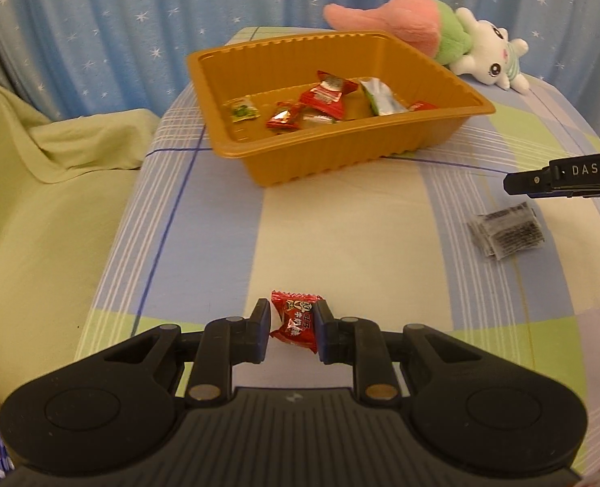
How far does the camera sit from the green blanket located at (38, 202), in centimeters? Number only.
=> 69.6
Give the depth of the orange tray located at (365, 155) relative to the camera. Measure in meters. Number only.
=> 0.259
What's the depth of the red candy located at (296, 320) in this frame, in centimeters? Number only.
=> 15.9
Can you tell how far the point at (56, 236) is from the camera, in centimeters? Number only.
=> 63.1
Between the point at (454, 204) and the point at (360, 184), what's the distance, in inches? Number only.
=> 3.6
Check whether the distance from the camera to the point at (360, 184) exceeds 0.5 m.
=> no
